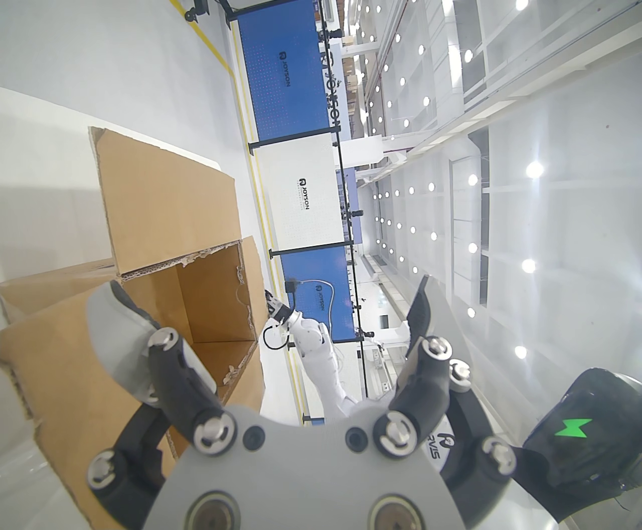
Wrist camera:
**Question:** Can you estimate how far pixel [441, 146] is from pixel [523, 467], in m?
**Answer:** 6.3

**Question:** How much distance separates the camera from pixel [511, 45], in m?
**Answer:** 3.1

**Question:** what is distance of pixel [372, 309] to the camera
Measure in m.
**Answer:** 6.9

**Question:** Which has the lower depth value, pixel [327, 210] or pixel [241, 238]?
**Answer:** pixel [241, 238]

**Question:** the depth at pixel [523, 467], in m?
**Answer:** 0.4

**Question:** Range to pixel [367, 53], in m?
**Answer:** 6.2

**Question:** So how far away from us is pixel [441, 146] in this picture, in m?
**Answer:** 5.2

